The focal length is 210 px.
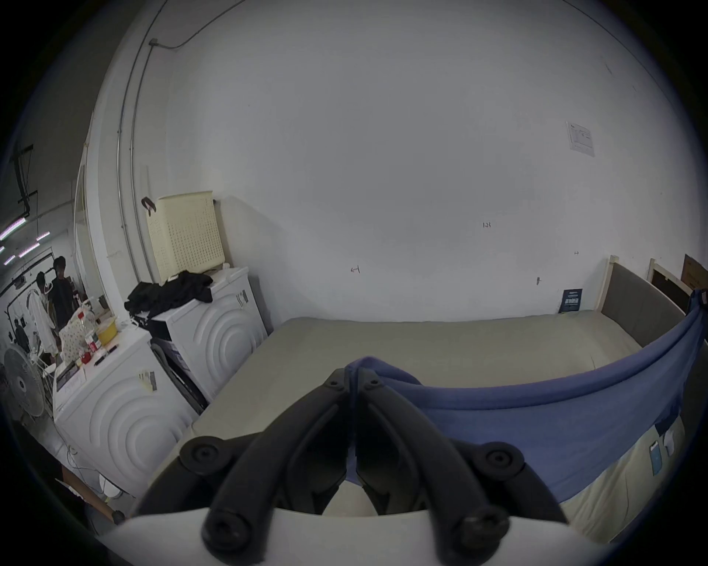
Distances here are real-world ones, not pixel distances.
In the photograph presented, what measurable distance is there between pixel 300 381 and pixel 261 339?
55.7cm

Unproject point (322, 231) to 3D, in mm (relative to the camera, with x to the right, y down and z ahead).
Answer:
(-160, -258, 1010)

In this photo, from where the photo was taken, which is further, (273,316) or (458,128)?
(273,316)

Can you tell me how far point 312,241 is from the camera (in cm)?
104.2

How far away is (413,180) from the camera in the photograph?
2.675ft

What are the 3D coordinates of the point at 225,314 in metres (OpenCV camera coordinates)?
(-0.630, 0.149, 0.894)

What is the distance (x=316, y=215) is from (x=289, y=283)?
1.410 feet

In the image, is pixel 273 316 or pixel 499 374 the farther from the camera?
pixel 273 316

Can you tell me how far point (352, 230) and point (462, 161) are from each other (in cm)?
60.2

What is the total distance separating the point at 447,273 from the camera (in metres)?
0.941

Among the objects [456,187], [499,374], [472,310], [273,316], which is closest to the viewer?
[499,374]

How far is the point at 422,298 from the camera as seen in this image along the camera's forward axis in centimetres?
101.9

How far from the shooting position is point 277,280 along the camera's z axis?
1.195 m

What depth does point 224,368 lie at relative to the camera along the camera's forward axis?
835 mm

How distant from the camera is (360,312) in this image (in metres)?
1.137

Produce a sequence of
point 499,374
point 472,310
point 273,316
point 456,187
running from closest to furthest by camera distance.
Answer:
point 499,374 < point 456,187 < point 472,310 < point 273,316

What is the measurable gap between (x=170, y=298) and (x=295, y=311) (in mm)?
725

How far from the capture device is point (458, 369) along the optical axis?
2.191 feet

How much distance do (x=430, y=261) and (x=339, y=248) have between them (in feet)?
1.472

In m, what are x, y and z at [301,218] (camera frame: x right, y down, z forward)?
(-0.266, -0.331, 1.006)

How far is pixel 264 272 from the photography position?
119.6cm

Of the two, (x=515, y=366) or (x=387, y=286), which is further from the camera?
(x=387, y=286)

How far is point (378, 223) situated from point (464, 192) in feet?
1.379
